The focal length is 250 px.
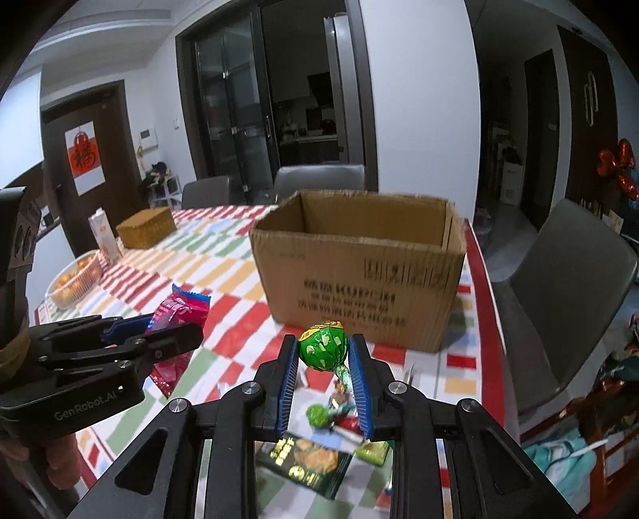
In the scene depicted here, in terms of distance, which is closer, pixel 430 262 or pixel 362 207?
pixel 430 262

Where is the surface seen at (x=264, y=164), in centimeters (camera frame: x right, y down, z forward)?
(-44.6, -84.2, 171.4)

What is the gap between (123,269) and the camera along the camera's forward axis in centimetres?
59.1

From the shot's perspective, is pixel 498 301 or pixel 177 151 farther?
pixel 177 151

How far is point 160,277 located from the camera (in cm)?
50.8

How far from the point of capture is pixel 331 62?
119.1 centimetres

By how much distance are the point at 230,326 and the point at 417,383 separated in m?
0.277

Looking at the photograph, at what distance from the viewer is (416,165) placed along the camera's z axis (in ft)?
3.973

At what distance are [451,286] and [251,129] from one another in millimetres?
1859

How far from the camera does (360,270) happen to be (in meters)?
0.237

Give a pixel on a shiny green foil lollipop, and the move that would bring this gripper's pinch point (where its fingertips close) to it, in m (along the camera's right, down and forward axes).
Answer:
(322, 346), offset (-0.001, -0.002, -0.013)

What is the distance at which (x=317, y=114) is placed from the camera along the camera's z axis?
3246 mm

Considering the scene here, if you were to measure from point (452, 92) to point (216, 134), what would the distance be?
1764 mm

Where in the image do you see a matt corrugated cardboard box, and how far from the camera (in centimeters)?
(356, 276), 24.4 centimeters

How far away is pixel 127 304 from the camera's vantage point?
1.421 feet

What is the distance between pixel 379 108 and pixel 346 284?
4.177 feet

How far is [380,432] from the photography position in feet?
0.214

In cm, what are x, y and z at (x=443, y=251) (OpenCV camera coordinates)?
(10.3, -2.0, 19.2)

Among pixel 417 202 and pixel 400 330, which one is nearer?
pixel 400 330
